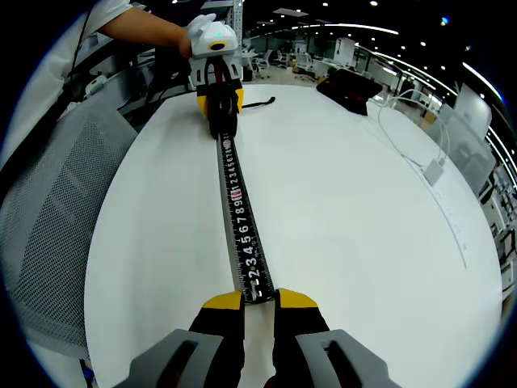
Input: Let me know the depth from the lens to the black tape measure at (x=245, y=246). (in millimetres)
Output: 139 mm.
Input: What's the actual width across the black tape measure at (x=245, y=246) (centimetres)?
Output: 2.8 cm.
